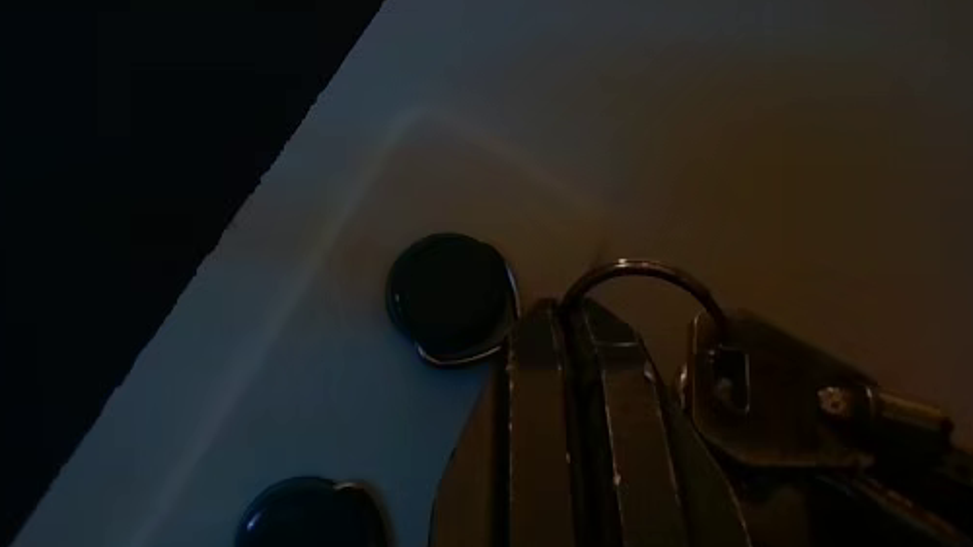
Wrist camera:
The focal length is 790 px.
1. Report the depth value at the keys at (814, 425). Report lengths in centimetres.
I'd say 10.7 cm.
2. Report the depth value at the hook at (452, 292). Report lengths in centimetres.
I'd say 12.0 cm.
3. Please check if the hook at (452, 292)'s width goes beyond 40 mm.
no
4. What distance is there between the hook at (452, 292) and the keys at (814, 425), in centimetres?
Straight line: 5.5 cm.
